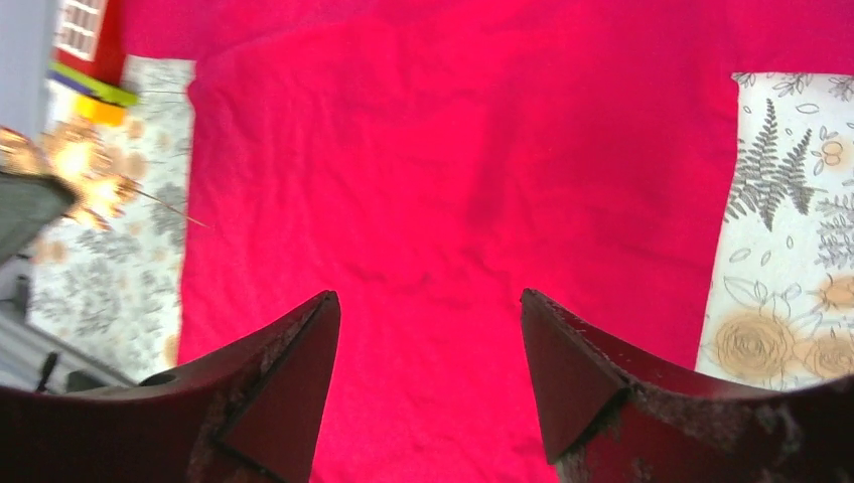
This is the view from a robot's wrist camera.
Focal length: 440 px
**Question:** Left of the end effector or right of it, where's the cloth at (460,151)?
**Answer:** right

